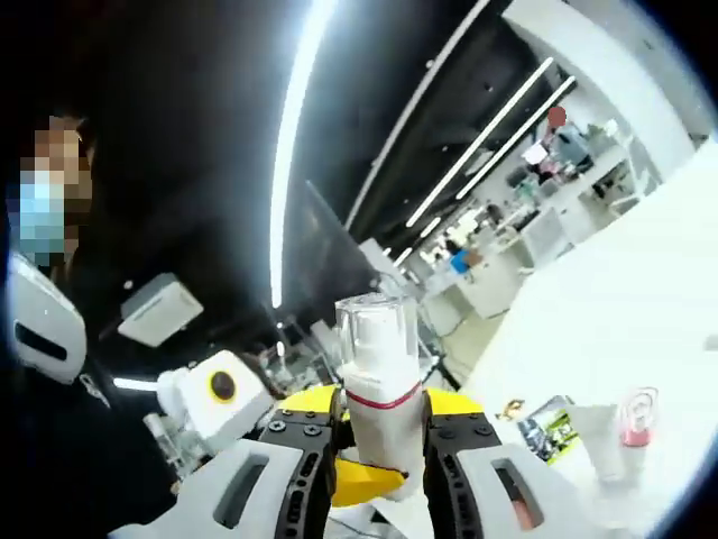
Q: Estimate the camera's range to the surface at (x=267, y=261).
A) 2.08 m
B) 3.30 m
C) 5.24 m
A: B)
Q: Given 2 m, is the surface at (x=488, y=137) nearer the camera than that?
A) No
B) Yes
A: A)
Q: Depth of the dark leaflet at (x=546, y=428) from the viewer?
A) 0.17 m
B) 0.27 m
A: B)
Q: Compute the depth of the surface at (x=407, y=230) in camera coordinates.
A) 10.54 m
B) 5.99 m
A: B)
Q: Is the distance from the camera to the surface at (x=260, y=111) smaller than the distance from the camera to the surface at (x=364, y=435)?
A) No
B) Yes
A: A)
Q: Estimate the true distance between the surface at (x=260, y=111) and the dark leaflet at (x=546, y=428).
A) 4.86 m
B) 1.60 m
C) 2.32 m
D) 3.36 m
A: C)
